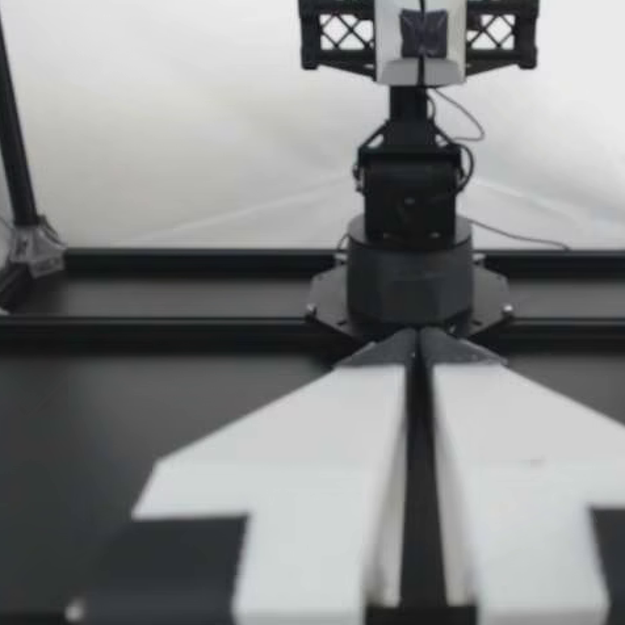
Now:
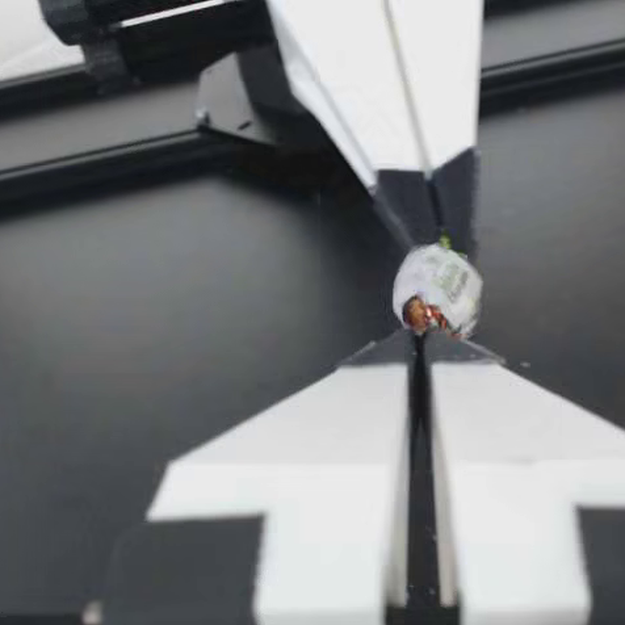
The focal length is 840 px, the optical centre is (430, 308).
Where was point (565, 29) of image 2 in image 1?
[592, 301]
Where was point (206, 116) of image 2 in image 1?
[314, 310]
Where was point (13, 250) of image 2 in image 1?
[151, 377]
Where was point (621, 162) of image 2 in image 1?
[615, 408]
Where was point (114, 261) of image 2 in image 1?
[227, 402]
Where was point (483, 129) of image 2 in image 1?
[518, 362]
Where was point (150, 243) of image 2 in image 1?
[256, 394]
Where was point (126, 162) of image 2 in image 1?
[246, 330]
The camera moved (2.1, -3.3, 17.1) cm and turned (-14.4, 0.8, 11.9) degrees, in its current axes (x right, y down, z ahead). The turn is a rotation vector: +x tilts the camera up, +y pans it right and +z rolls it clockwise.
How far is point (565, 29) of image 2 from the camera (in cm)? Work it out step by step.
In image 1: (592, 301)
Lens distortion: small
Without the rotation = (592, 301) rotated by (14.4, -0.8, -11.9) degrees = (558, 53)
Disparity in y = 53 - 29 = 24 px
Pixels from centre = 53 - 308 = -255 px
Depth = (focal length * move down - pixels from centre * move ahead) / disparity = (840 * (-3.3) - (-255) * 17.1) / 24 = (-2772 - (-4360.5)) / 24 = 1588.5 / 24 = 66.2 cm
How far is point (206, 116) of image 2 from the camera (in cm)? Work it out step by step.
In image 1: (314, 310)
Lens distortion: small
Without the rotation = (314, 310) rotated by (14.4, -0.8, -11.9) degrees = (279, 122)
Disparity in x = 279 - 206 = 73 px
Pixels from centre = 279 - 430 = -151 px
Depth = (focal length * move right - pixels from centre * move ahead) / disparity = (840 * 2.1 - (-151) * 17.1) / 73 = (1764 - (-2582.1)) / 73 = 4346.1 / 73 = 59.5 cm
